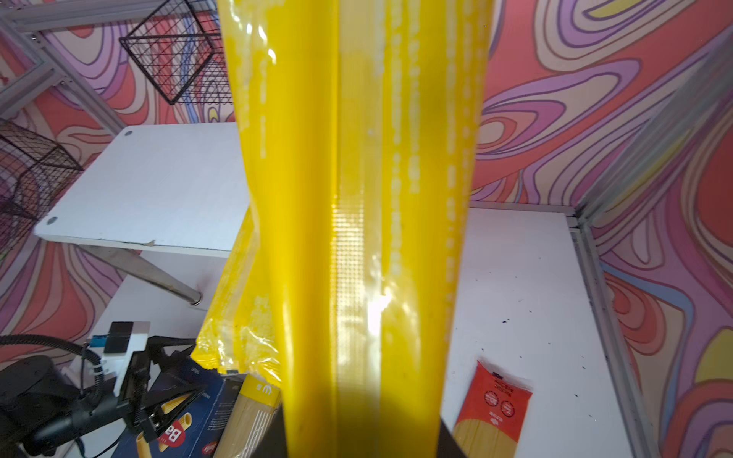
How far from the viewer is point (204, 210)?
0.973ft

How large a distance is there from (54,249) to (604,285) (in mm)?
1253

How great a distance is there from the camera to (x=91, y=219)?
0.320 metres

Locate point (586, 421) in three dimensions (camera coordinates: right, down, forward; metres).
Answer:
(0.378, 0.290, 0.412)

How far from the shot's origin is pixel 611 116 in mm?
452

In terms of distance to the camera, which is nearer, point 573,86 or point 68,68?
point 573,86

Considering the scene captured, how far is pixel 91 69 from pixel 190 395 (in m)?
0.708

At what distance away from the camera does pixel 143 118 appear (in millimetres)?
685

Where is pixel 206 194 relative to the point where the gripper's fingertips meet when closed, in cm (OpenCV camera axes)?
(-17.4, -8.8, 21.5)

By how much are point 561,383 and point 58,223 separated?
0.787 m

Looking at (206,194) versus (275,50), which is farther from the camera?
(206,194)

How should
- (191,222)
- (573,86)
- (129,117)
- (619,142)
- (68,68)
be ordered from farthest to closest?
(129,117) > (68,68) > (619,142) > (573,86) > (191,222)

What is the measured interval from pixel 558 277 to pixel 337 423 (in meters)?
0.637

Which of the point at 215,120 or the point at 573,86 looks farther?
the point at 215,120

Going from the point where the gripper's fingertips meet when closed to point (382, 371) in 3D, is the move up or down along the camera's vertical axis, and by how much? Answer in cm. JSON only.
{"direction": "up", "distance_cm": 2.0}

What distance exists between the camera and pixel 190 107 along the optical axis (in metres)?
0.634

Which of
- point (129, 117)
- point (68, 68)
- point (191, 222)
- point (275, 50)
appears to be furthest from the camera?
point (129, 117)

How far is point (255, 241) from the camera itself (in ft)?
0.752

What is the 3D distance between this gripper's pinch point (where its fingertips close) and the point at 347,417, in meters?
0.034

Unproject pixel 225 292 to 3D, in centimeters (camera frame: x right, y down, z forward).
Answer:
(-10.2, 4.8, 20.6)

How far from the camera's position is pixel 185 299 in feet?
1.741

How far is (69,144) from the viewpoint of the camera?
0.621 meters

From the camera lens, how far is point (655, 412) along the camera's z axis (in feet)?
1.390

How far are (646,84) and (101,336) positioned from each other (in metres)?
0.890

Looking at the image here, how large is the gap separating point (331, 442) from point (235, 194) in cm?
28.8

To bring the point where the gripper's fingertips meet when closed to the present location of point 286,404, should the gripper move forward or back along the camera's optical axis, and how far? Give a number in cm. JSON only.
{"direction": "back", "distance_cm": 3.6}

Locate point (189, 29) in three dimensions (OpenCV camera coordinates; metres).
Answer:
(-0.290, -0.334, 0.459)
